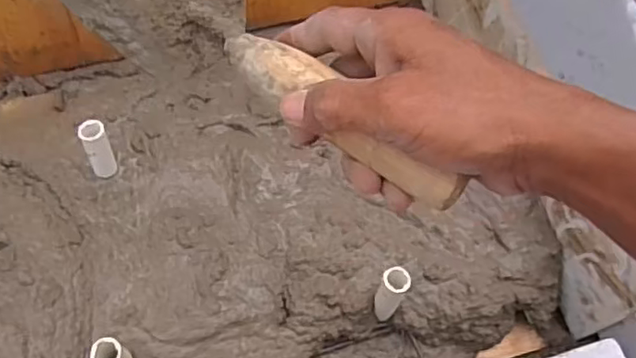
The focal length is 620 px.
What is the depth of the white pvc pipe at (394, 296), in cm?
55.9
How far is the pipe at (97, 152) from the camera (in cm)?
57.7
